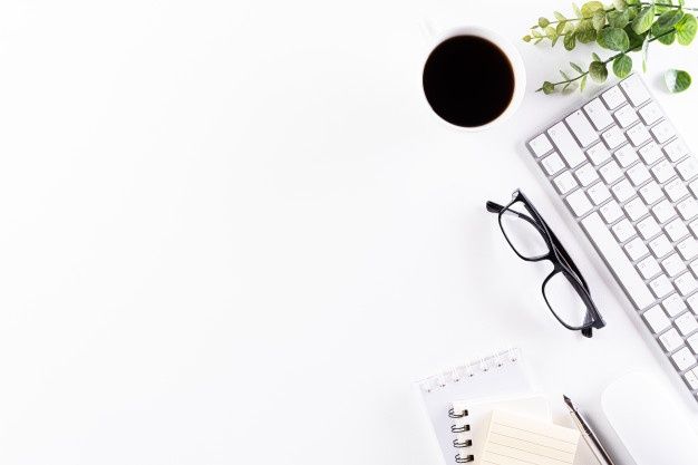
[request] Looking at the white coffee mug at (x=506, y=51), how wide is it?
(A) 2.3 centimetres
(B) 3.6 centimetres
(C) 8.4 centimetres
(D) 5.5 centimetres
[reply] (C)
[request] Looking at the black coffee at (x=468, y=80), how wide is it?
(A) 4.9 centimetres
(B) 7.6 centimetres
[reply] (B)
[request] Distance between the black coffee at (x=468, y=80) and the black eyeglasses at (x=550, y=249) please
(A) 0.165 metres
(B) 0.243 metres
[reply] (A)
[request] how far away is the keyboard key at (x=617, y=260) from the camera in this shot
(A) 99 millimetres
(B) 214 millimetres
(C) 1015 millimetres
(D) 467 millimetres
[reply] (C)
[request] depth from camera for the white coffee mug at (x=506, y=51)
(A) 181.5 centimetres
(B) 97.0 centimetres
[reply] (B)
